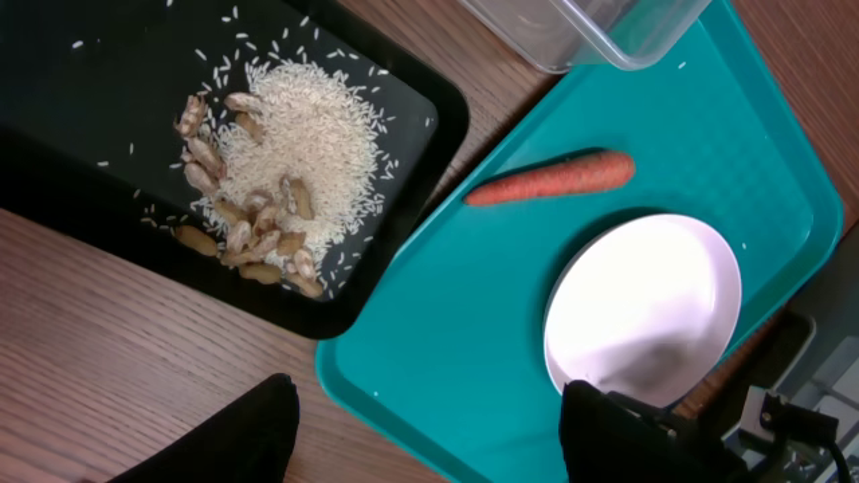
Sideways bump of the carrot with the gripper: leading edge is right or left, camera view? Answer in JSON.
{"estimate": "right"}
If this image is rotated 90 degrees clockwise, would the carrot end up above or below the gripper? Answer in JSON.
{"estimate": "below"}
